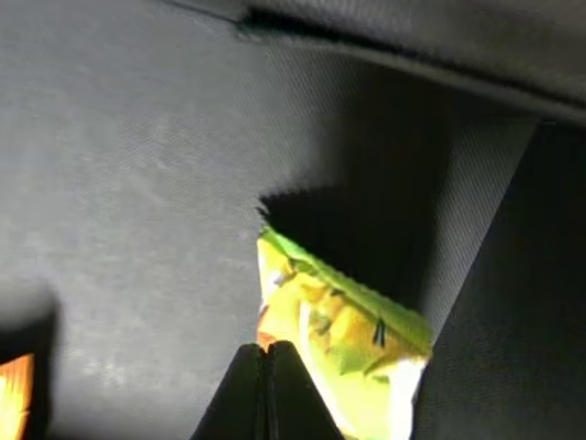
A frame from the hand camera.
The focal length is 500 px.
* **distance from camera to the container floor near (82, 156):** 13.1 centimeters
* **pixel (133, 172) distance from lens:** 13.3 centimeters
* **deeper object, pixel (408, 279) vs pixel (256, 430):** pixel (408, 279)
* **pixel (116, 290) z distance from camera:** 14.5 centimeters
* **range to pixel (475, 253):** 14.6 centimeters
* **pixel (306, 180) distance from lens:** 13.6 centimeters
